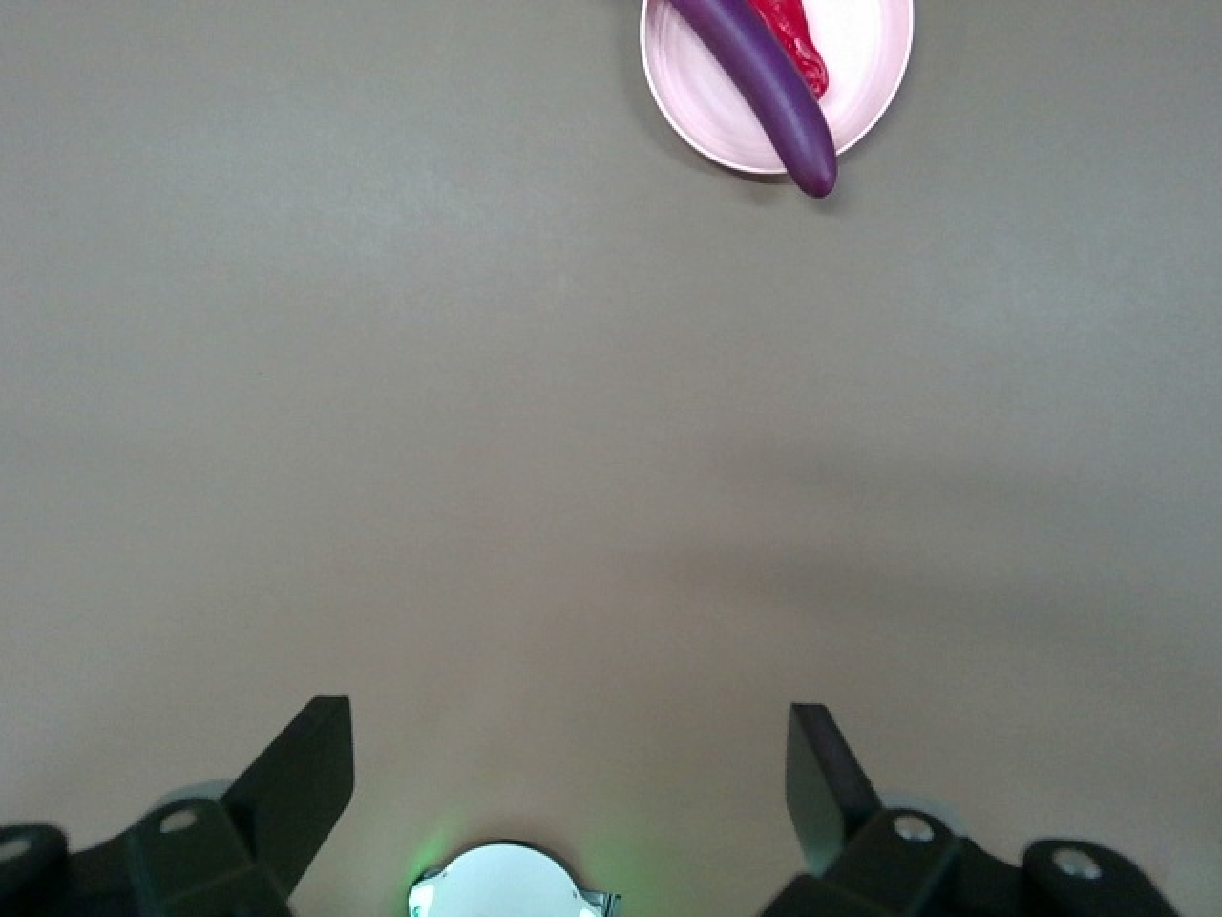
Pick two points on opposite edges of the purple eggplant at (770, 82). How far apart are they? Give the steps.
Real size ≈ 3.9 cm
Endpoints: (747, 99), (795, 65)
Size in pixels = √((795 - 747)² + (99 - 65)²) = 59 px
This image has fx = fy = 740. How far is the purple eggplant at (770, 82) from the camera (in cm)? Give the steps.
Depth = focal length × real size / size in pixels = 740 × 3.9 / 59 = 48.9 cm
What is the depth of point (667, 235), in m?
0.594
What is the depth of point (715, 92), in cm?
56.1
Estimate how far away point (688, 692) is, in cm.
67.5
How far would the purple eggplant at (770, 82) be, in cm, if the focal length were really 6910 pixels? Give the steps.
Depth = focal length × real size / size in pixels = 6910 × 3.9 / 59 = 456.8 cm
